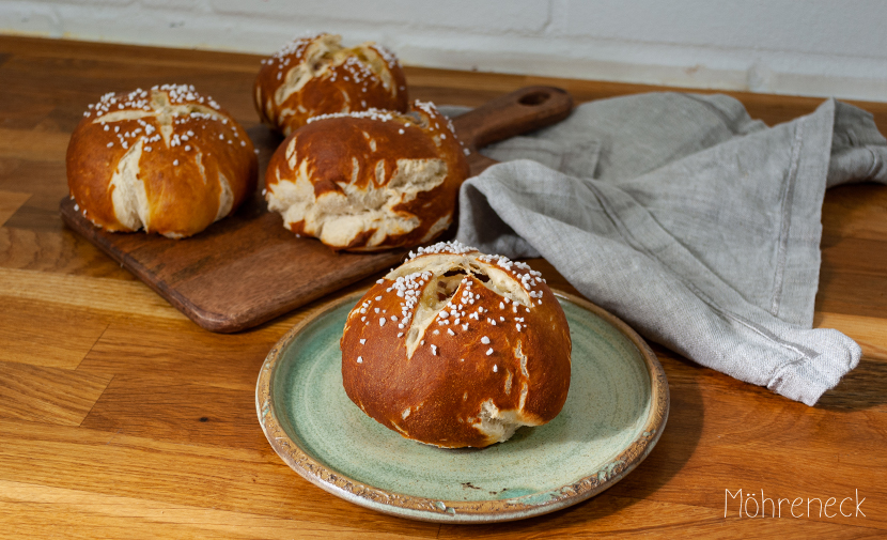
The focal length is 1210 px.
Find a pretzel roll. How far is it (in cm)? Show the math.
Location: (457, 348)
Opposite edges: (342, 350), (571, 345)
Span in pixels = √((571 - 342)² + (350 - 345)²) = 229 px
True span ≈ 10.3 cm
Depth = focal length × true span / span in pixels = 1210 × 10.3 / 229 = 54.4 cm
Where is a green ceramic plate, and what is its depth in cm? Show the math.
Location: (464, 476)
Opposite edges: (265, 431), (663, 425)
Span in pixels = √((663 - 265)² + (431 - 425)²) = 398 px
True span ≈ 18.3 cm
Depth = focal length × true span / span in pixels = 1210 × 18.3 / 398 = 55.6 cm
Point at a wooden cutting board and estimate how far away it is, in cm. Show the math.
Location: (269, 253)
Opposite edges: (154, 288), (569, 112)
Span in pixels = √((569 - 154)² + (288 - 112)²) = 451 px
True span ≈ 26.2 cm
Depth = focal length × true span / span in pixels = 1210 × 26.2 / 451 = 70.3 cm
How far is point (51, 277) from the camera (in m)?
0.710
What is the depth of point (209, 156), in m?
0.713
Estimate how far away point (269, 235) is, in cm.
73.3
